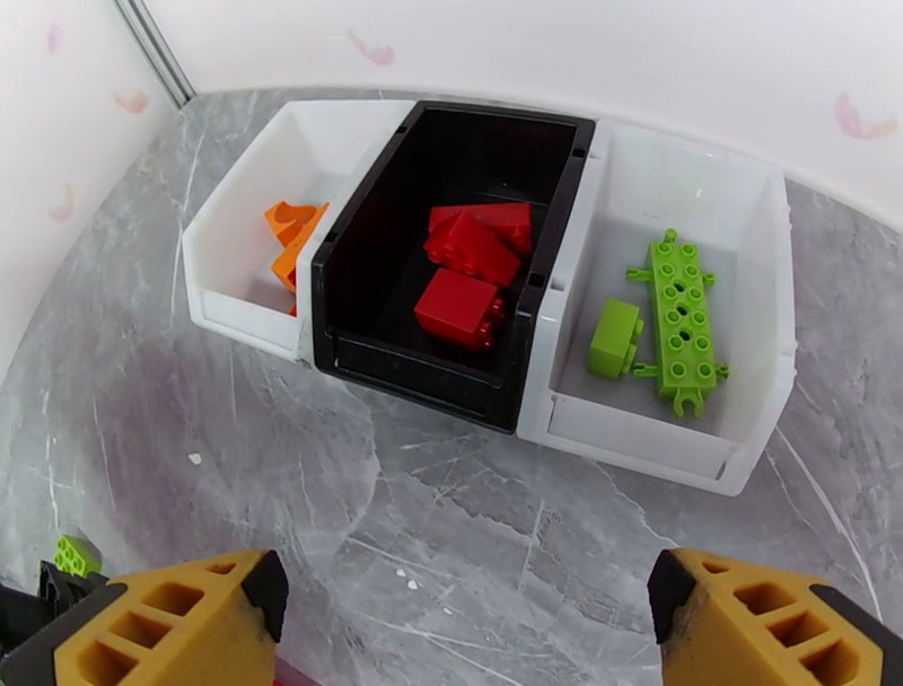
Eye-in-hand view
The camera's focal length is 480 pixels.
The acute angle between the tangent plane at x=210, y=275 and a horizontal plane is 87 degrees.
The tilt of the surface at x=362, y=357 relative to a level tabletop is 50 degrees.
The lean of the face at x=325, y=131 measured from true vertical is 2 degrees.
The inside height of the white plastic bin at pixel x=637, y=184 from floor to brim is 8 centimetres.
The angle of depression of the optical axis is 61 degrees.
